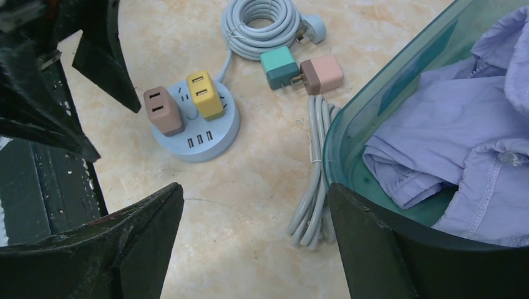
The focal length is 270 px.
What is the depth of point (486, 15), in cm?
30.9
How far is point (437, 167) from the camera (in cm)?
25.2
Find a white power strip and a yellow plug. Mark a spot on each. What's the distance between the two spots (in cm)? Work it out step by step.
White power strip: pixel (201, 143), depth: about 32.1 cm
Yellow plug: pixel (201, 84), depth: about 29.3 cm
Gap in the image plane: about 6.4 cm
Depth gap = 32.1 - 29.3 = 2.8 cm
Distance = sqrt(gap in the image plane^2 + depth gap^2) = sqrt(6.4^2 + 2.8^2) = 7.0 cm
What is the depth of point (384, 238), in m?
0.08
